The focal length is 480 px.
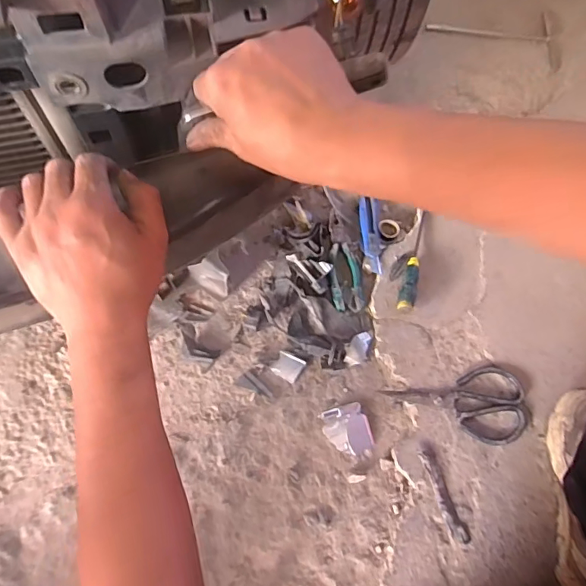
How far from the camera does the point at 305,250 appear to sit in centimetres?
88.1

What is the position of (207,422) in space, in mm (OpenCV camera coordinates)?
(-134, 204, 762)

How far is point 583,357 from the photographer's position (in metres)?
0.788

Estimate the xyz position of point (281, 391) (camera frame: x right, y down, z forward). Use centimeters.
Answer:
(-1.9, 15.9, 78.4)

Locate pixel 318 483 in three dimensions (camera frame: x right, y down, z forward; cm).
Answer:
(3.8, 28.9, 73.2)

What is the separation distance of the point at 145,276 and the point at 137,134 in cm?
17.2

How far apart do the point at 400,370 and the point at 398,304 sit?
0.108 metres

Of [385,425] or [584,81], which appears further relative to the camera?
[584,81]

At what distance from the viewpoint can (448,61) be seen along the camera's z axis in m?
1.130

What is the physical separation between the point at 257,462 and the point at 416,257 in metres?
0.438

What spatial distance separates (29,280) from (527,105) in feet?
3.505

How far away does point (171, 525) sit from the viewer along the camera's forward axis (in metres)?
0.328

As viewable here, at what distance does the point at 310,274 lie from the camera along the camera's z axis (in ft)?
2.794

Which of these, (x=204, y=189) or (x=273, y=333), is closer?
(x=204, y=189)

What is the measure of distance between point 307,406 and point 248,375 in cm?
10.9

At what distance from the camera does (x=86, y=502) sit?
0.315m

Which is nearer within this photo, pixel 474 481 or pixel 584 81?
pixel 474 481

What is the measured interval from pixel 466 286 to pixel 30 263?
2.323ft

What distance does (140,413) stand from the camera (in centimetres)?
32.8

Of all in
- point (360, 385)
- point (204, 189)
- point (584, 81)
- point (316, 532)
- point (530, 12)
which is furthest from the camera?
point (530, 12)

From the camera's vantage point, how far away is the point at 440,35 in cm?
112.8

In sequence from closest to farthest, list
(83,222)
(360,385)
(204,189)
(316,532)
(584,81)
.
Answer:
1. (83,222)
2. (204,189)
3. (316,532)
4. (360,385)
5. (584,81)

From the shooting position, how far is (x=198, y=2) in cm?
34.9
